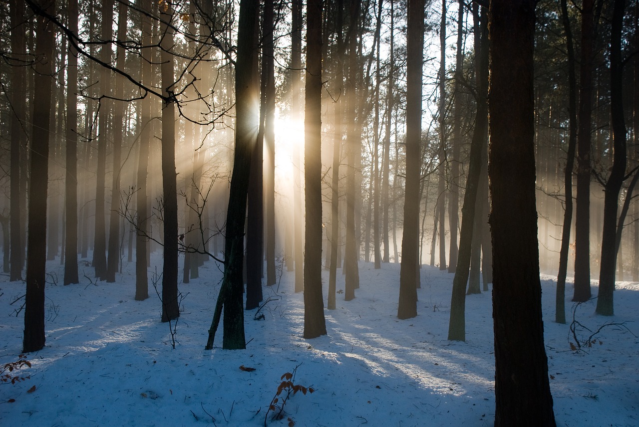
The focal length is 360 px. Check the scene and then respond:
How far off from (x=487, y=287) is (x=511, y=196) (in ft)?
51.1

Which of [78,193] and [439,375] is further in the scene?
[78,193]

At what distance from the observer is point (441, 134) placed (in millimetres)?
9461

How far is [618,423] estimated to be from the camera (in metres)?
4.11

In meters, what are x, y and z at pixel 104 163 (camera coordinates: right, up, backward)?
(-10.39, 2.43, -17.33)

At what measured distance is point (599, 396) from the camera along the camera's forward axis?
181 inches

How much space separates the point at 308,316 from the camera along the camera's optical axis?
27.2 feet

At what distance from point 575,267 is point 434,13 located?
12590 millimetres

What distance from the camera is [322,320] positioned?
839cm

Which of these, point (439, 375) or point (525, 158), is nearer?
point (525, 158)

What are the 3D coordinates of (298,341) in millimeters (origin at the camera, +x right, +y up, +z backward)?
(-474, -2872, -8008)

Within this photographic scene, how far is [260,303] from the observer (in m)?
13.2

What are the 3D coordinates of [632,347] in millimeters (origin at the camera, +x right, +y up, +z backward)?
(6841, -2927, -7828)

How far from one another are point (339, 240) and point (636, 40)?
1013 inches

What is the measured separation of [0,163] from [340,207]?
83.3ft

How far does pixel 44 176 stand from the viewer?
300 inches

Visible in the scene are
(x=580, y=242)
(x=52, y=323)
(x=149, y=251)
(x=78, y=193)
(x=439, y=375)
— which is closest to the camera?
(x=439, y=375)

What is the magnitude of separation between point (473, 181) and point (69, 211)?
16150 mm

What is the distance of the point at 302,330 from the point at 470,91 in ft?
24.0

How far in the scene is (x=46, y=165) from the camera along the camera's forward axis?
767cm

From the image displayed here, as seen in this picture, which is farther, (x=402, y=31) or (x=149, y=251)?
(x=149, y=251)

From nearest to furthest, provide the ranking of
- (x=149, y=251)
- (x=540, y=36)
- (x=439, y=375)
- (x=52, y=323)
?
1. (x=439, y=375)
2. (x=52, y=323)
3. (x=540, y=36)
4. (x=149, y=251)

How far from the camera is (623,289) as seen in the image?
1553 cm
